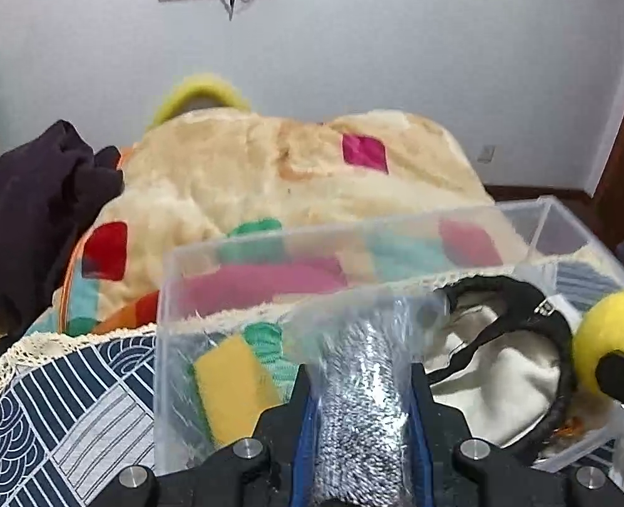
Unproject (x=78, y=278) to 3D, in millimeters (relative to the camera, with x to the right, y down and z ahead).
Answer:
(-330, 28, 469)

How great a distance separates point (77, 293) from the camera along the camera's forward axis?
451mm

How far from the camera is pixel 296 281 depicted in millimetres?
223

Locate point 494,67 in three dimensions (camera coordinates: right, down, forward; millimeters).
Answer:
(758, -827, 1392)

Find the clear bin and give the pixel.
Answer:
(351,263)

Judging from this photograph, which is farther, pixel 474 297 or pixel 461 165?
pixel 461 165

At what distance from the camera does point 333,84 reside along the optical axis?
1.355 metres

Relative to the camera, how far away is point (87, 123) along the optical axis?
3.998ft

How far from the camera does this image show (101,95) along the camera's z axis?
1175mm

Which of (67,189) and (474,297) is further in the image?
(67,189)

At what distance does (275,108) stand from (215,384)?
53.96 inches

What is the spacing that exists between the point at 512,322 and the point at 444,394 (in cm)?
4.8

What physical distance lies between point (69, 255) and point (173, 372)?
18.56 inches

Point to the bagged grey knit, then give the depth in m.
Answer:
[359, 426], 0.099 m

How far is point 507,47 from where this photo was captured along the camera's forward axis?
4.392ft

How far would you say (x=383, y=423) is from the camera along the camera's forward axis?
97 mm

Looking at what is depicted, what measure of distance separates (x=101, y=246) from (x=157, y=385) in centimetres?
43.4

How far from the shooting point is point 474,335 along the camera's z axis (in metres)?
0.162

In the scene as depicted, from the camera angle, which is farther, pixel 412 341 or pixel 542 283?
pixel 542 283
